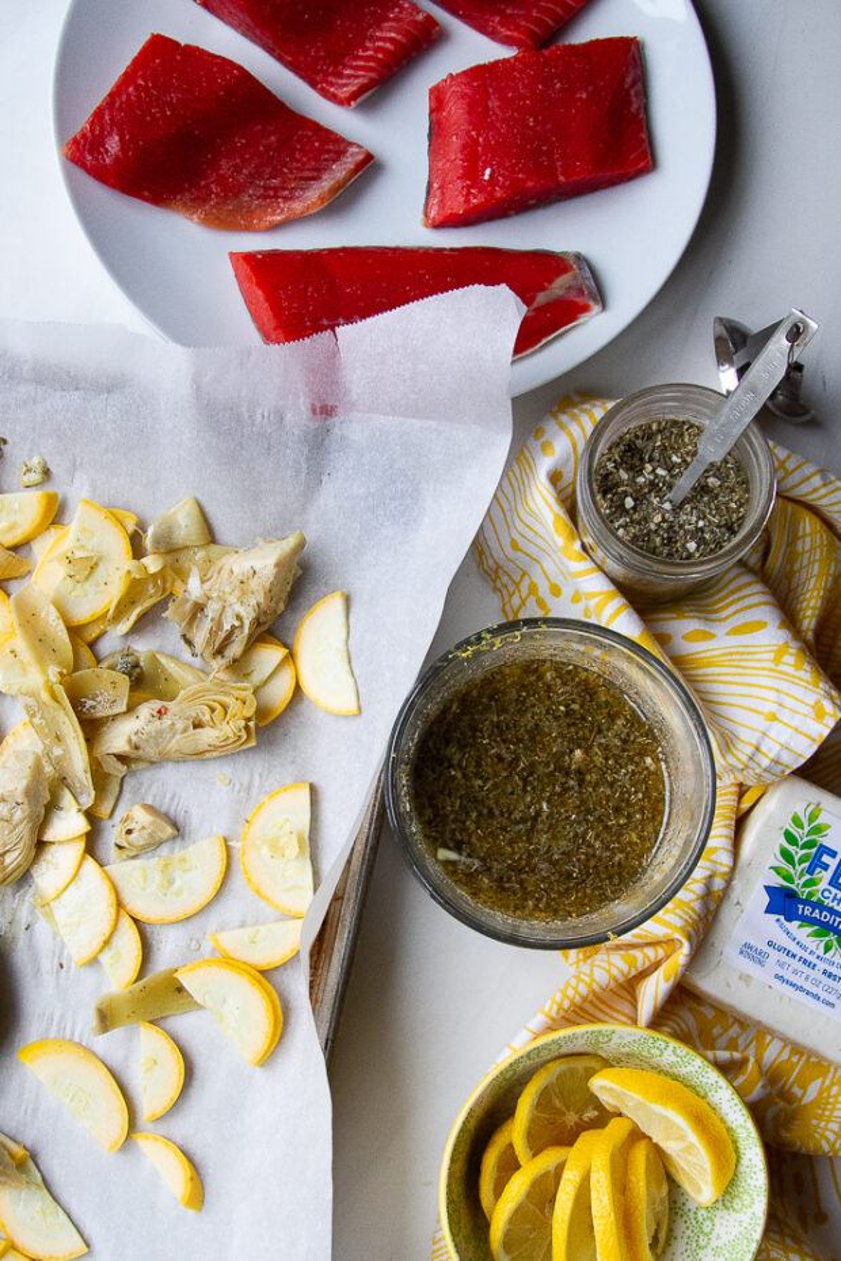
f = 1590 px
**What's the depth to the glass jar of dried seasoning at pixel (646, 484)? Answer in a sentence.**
The camera is 0.602m from the glass jar of dried seasoning at pixel (646, 484).

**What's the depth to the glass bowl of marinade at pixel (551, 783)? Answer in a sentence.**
The camera is 0.593m from the glass bowl of marinade at pixel (551, 783).

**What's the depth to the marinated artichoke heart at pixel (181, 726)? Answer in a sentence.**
The camera is 0.601m from the marinated artichoke heart at pixel (181, 726).

